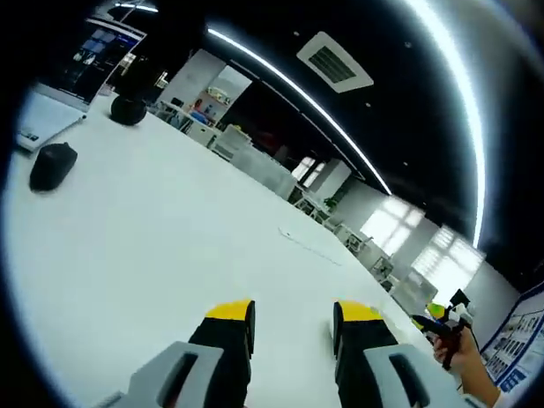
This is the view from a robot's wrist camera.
From where the camera stands, is the white tabletop near (169,248) or point (331,331) closer? Answer: white tabletop near (169,248)
Tell me the distance from the viewpoint to point (242,249). (Unit: m) Answer: 0.30
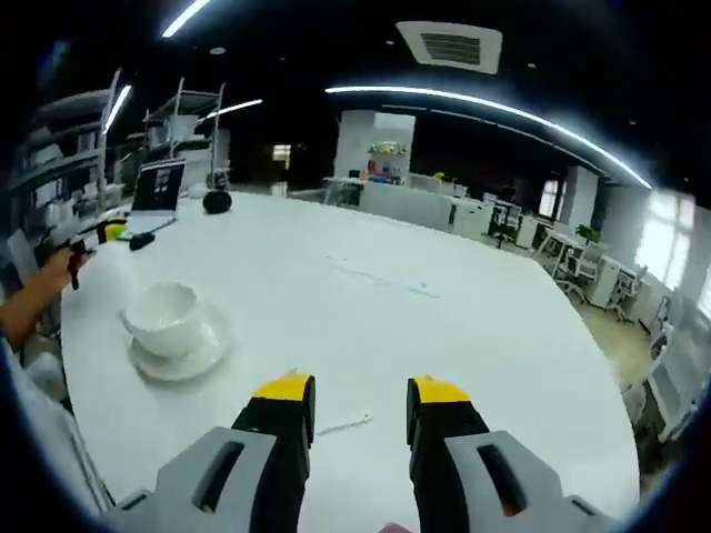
From where the camera stands, is the spoon near (341,422) or point (367,177) closer? Answer: spoon near (341,422)
Tell me the distance from the viewpoint to point (271,394). (Unit: m) Answer: 0.08
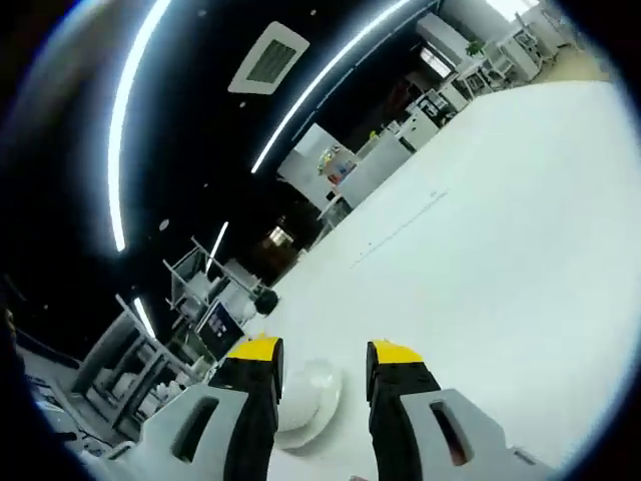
From where the camera stands, is the white round saucer-like dish near (305,401) or point (411,137) closer? Answer: white round saucer-like dish near (305,401)
Tell me the distance from the viewpoint to point (191,312). (Unit: m) Answer: 2.97
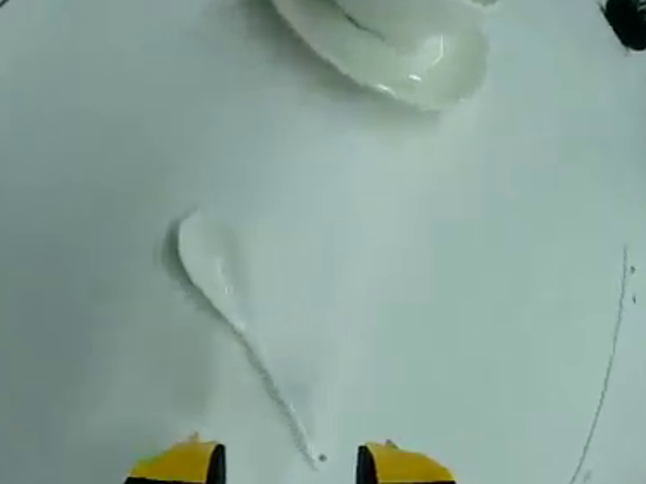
From where the camera stands, is point (472,352) or the white table near (42,309) closer? Answer: white table near (42,309)
Tell me the distance from the viewpoint to point (145,198). (Unit: m) Answer: 0.13
